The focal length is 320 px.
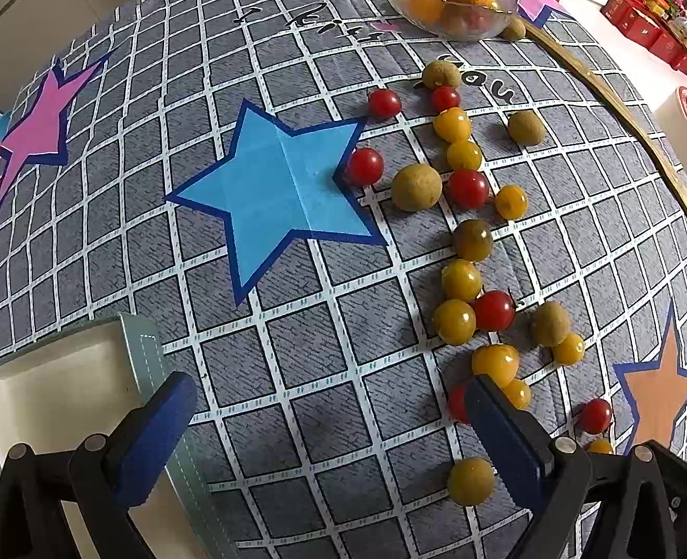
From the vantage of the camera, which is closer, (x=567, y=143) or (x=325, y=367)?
(x=325, y=367)

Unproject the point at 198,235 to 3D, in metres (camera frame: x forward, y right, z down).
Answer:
(0.173, -0.085, -0.026)

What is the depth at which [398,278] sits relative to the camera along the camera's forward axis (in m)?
0.17

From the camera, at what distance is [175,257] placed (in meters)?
0.17

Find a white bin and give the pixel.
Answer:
[60, 395]

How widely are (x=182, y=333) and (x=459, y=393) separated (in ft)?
0.49

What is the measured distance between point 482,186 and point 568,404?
14.0 cm

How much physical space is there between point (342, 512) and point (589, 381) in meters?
0.17

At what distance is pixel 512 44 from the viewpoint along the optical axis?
20.7 centimetres

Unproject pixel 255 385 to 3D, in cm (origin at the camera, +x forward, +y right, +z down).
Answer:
(15.6, -4.5, 5.5)

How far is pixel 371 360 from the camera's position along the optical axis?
0.16 metres

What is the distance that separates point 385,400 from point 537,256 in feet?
0.40

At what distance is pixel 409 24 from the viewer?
20.9cm

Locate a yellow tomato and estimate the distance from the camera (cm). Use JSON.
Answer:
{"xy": [494, 363], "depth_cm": 13.8}

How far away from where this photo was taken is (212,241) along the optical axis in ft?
0.56

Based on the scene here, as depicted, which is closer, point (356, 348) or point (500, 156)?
point (356, 348)

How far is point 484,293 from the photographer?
0.15m

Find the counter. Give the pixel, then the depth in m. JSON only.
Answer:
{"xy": [304, 343], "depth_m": 0.161}

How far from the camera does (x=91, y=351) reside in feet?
0.51
